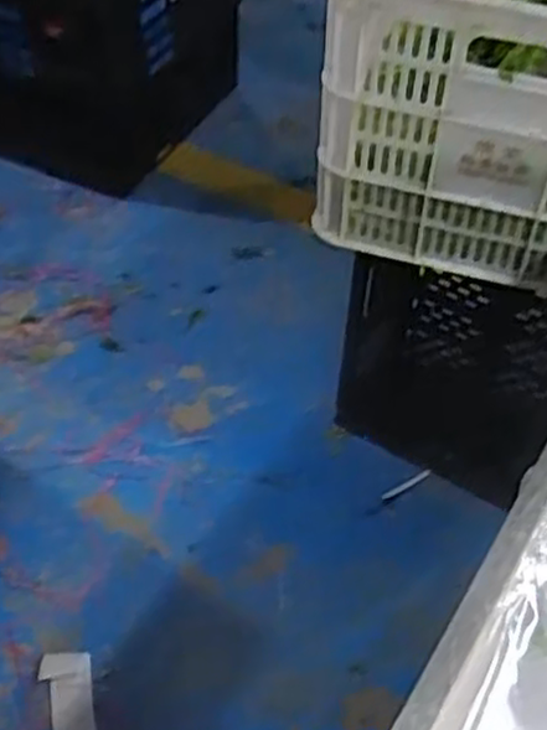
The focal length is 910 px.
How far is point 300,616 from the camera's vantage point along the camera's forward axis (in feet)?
4.638

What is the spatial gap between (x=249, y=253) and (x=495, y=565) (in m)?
1.562

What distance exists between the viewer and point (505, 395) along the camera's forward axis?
1.672m

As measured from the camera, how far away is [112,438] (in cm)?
169.4

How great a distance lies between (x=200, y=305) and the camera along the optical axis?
1.950 m

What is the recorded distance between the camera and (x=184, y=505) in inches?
62.89

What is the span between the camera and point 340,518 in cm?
157.8

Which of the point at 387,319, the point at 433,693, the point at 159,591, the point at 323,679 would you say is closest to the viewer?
the point at 433,693

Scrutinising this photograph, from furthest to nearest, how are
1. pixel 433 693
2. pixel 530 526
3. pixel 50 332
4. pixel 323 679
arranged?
1. pixel 50 332
2. pixel 323 679
3. pixel 530 526
4. pixel 433 693

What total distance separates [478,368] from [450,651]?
126.0 cm

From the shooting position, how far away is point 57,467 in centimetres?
164.3

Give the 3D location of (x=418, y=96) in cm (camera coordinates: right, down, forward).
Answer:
(15.1, -27.3, 99.7)

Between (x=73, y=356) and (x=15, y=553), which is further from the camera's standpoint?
(x=73, y=356)

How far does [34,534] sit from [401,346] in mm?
764

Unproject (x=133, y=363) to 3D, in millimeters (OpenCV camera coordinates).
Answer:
(-280, 2, 1835)

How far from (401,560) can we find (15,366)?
0.887m

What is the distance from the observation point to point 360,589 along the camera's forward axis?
1.448 m

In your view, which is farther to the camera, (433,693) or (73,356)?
(73,356)

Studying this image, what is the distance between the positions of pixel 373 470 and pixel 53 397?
0.647 metres

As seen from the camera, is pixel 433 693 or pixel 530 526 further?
pixel 530 526

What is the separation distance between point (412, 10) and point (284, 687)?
93.3 centimetres

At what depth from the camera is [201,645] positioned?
1396mm

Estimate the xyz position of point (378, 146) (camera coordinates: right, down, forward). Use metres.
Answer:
(0.115, -0.232, 1.039)
